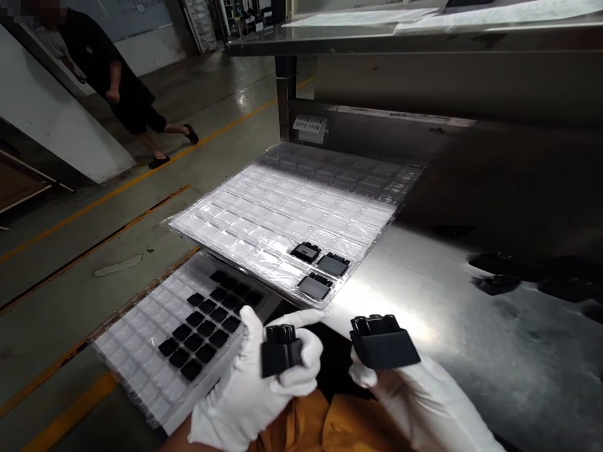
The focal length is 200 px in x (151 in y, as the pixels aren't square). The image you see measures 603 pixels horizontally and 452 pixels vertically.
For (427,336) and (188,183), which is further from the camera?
(188,183)

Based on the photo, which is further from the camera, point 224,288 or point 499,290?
point 224,288

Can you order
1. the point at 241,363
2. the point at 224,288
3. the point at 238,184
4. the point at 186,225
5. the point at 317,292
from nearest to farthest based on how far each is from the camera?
the point at 241,363 → the point at 317,292 → the point at 186,225 → the point at 238,184 → the point at 224,288

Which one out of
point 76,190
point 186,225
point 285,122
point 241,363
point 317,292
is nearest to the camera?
point 241,363

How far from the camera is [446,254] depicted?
0.558 m

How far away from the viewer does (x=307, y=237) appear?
46.5 centimetres

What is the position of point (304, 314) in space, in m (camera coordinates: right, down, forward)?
(0.001, 0.135, 0.235)

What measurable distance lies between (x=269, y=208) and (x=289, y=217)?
0.065 m

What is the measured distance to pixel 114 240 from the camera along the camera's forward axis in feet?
4.585

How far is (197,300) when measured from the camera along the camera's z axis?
687 millimetres

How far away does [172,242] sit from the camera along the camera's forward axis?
1.341 meters

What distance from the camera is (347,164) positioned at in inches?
24.98

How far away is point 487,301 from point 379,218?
29.3 cm

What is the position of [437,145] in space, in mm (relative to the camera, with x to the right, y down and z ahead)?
(324, -267, 593)

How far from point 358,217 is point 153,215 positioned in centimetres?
172.4

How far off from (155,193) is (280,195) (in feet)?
5.804

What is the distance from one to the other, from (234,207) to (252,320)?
0.398 metres

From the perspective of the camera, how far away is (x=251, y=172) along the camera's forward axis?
23.87 inches

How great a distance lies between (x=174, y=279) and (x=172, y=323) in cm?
21.2

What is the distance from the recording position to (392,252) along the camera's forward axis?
53.7 centimetres

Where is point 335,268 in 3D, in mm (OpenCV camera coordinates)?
(61, 108, 409)

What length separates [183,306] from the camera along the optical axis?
0.672 metres

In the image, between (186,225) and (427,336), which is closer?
(427,336)
